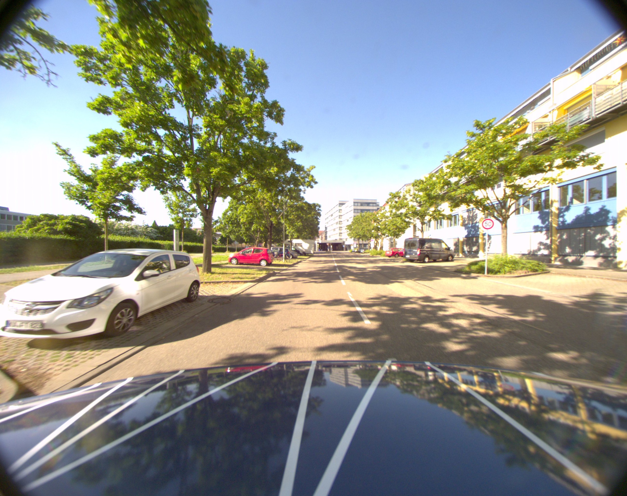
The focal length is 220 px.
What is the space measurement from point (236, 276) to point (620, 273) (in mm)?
20463

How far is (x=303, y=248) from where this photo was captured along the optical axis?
3962 centimetres

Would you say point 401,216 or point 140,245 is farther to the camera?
point 401,216

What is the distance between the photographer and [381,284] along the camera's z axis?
969cm

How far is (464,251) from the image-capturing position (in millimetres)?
28623

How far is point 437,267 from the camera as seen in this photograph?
17.9m

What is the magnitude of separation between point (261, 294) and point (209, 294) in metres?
1.80

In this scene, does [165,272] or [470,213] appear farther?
[470,213]

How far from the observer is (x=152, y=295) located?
4.60m

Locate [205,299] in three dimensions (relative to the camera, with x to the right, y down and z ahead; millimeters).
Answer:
(-3497, 1582, 7046)

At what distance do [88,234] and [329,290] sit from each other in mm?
19696

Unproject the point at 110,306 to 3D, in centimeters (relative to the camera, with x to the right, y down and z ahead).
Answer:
(-342, 92, 368)

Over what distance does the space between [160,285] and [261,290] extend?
429cm

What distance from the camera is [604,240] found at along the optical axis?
45.7ft

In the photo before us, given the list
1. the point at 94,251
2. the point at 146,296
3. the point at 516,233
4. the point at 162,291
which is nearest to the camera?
the point at 146,296

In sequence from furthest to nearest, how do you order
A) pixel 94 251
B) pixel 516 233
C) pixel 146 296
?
pixel 516 233 > pixel 94 251 > pixel 146 296

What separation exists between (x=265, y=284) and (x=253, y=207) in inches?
419

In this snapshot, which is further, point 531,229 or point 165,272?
point 531,229

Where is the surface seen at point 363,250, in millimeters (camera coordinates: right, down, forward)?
(13657, 100, 61416)

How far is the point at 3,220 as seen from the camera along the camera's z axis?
6627cm

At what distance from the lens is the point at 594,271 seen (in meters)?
12.4

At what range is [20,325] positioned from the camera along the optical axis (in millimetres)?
3109

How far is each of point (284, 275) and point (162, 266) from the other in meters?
8.21
